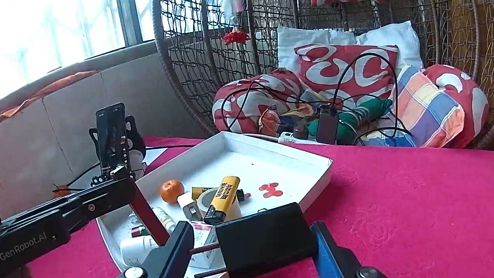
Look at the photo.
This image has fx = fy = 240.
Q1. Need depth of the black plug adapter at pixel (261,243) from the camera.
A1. Somewhere near 10.3 cm.

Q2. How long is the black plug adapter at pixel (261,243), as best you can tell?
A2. Around 4.1 cm long.

